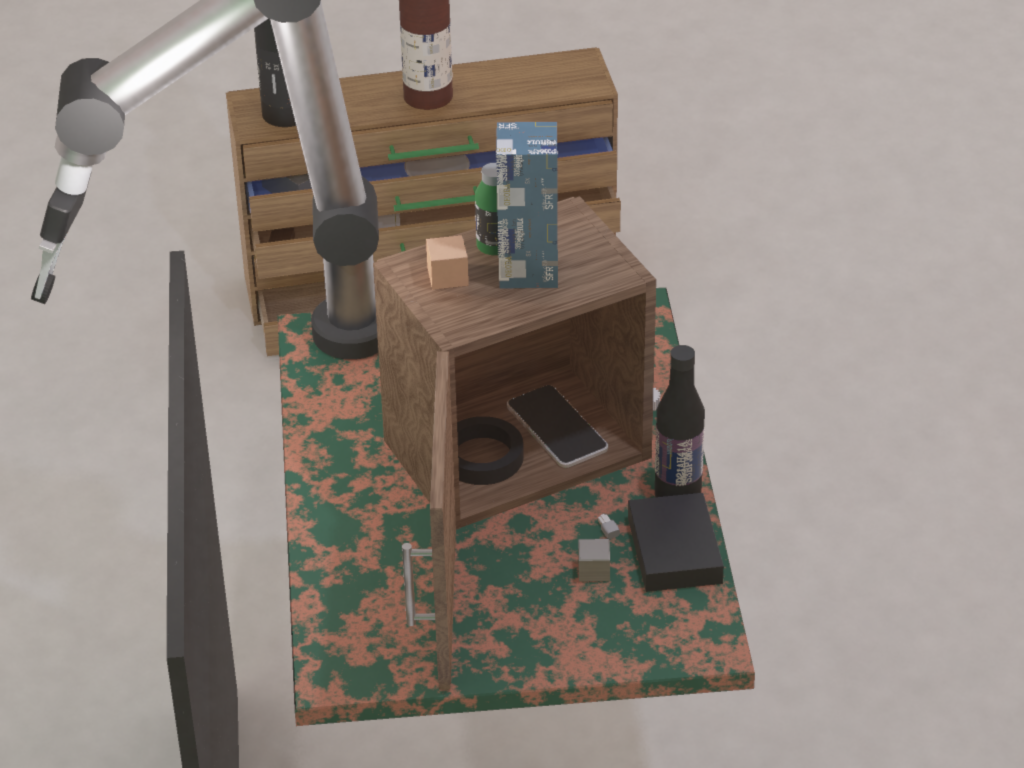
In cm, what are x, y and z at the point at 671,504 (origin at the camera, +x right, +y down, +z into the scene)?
(19.9, 15.0, 324.7)

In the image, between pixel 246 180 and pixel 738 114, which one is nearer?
pixel 246 180

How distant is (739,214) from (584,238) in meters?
1.832

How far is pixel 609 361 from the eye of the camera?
131.85 inches

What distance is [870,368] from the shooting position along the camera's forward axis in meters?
4.670

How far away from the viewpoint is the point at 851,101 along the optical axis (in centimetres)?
532.0

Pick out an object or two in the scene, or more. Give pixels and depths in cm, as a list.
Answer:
- cube (447, 262): 314.0 cm
- box (675, 542): 319.4 cm

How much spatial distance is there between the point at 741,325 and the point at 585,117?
1.609 feet

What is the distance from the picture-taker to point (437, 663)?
119.01 inches

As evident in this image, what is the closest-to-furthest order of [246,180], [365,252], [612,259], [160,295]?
[612,259]
[365,252]
[246,180]
[160,295]

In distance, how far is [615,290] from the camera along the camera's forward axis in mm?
3157

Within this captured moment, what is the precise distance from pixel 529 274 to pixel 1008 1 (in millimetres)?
2758

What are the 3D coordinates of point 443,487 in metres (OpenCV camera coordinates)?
(-0.076, 0.115, 2.893)

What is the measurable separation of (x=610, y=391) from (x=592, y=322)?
0.094 meters

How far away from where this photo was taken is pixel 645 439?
3.333 m

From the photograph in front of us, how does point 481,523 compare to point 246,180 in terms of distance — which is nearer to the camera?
point 481,523

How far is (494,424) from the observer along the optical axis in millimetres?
3357

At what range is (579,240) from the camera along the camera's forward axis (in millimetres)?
3235
